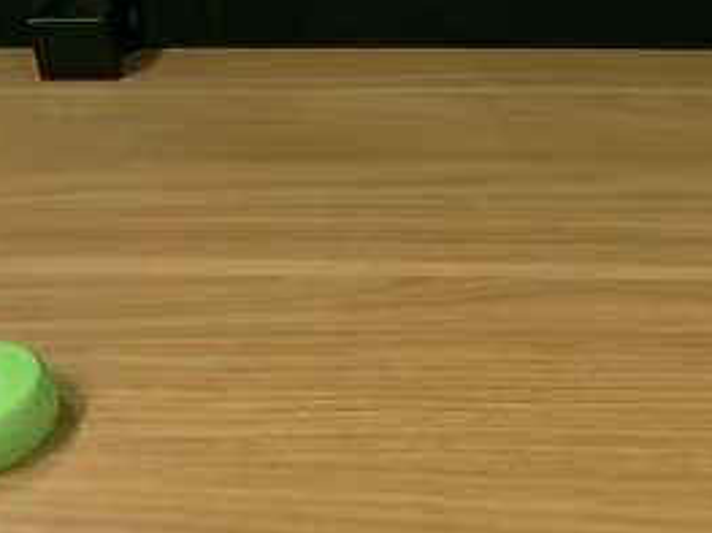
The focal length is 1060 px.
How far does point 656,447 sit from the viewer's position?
32.4cm

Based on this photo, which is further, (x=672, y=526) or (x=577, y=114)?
(x=577, y=114)

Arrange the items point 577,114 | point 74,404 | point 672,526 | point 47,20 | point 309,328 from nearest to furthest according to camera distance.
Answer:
point 672,526, point 74,404, point 309,328, point 577,114, point 47,20

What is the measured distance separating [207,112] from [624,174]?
0.217 m

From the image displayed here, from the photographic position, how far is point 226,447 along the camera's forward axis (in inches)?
13.31

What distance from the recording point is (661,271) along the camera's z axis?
1.341 feet

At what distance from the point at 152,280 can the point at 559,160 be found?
0.194 metres

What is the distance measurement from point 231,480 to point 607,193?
225mm

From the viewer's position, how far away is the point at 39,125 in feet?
1.818

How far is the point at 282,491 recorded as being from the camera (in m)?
0.320

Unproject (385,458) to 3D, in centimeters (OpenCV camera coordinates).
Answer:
(1.0, 6.1, 32.9)

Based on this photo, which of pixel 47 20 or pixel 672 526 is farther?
pixel 47 20

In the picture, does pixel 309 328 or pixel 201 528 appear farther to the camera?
pixel 309 328

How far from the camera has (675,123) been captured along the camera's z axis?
51.6 cm

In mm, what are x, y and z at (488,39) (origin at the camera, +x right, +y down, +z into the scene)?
(89, -150, 707)

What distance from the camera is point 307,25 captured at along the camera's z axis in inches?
28.62

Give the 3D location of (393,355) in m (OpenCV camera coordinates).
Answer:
(0.014, 0.032, 0.373)

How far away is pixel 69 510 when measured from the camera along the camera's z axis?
1.050ft

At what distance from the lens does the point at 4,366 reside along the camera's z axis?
0.349 m

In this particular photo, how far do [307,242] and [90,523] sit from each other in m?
0.166

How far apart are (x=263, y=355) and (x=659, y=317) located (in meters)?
0.145

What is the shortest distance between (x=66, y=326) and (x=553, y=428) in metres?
0.187

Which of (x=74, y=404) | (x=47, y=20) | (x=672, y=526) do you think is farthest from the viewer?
(x=47, y=20)
